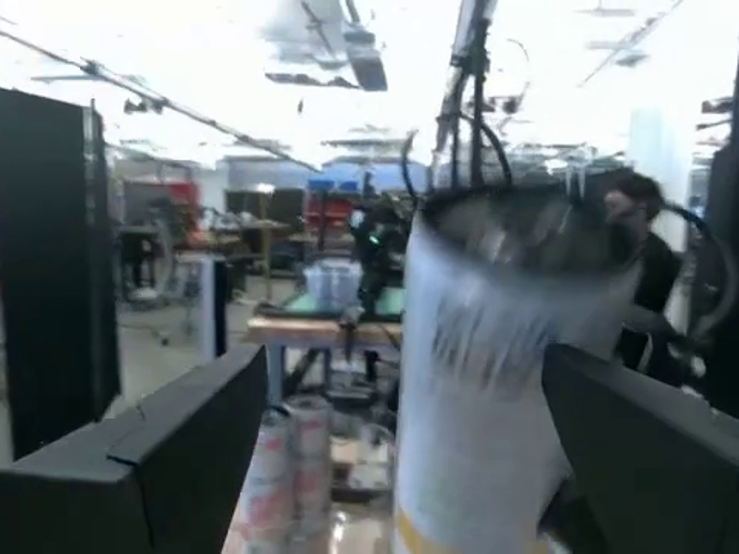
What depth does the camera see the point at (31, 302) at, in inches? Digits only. 94.1
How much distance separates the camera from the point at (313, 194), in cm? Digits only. 508.5
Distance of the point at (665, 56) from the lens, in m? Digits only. 3.826
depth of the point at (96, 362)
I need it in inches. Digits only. 107.8
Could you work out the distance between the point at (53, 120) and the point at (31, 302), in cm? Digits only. 87.4
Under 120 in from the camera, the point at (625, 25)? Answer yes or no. no
